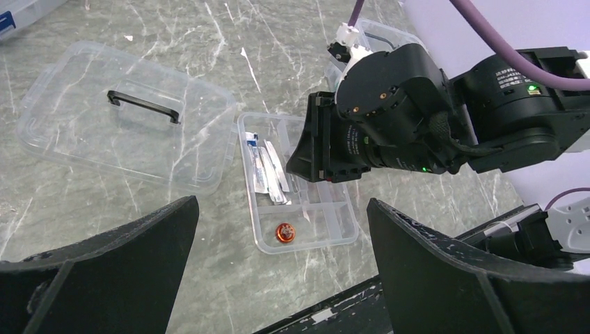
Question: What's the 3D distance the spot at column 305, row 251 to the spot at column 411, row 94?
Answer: 267 millimetres

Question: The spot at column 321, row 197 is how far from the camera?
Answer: 459 millimetres

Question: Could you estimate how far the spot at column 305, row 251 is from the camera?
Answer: 407 millimetres

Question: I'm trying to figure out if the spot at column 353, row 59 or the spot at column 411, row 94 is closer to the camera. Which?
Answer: the spot at column 411, row 94

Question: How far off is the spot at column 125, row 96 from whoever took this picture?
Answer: 340 millimetres

